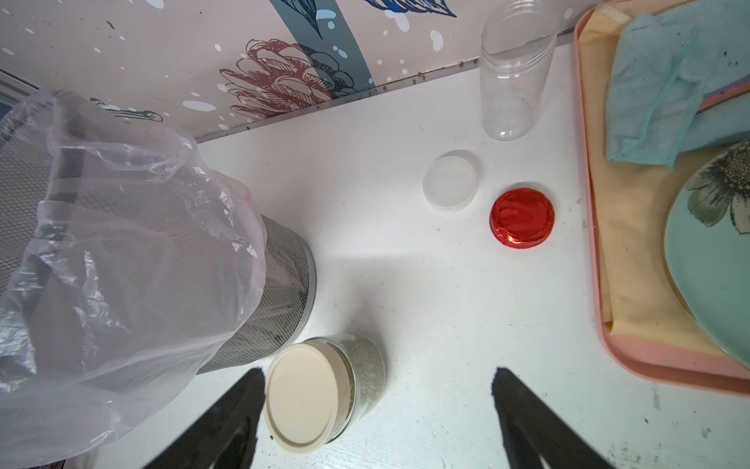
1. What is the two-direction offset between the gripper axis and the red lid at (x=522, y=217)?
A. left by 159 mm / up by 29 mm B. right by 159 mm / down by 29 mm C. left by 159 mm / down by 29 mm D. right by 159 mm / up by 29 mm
B.
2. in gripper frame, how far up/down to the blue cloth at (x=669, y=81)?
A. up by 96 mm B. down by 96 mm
A.
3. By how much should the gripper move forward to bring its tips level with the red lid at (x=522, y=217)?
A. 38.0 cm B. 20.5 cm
B.
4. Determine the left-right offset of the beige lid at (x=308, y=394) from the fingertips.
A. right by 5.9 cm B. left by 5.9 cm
B.
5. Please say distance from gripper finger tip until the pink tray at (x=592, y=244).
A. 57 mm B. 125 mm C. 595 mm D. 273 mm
D.
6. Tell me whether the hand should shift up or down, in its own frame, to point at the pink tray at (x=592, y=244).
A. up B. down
B.
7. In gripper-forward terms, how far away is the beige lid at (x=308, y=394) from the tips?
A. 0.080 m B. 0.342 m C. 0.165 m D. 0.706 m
A.
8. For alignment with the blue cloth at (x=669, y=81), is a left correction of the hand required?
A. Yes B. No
B.
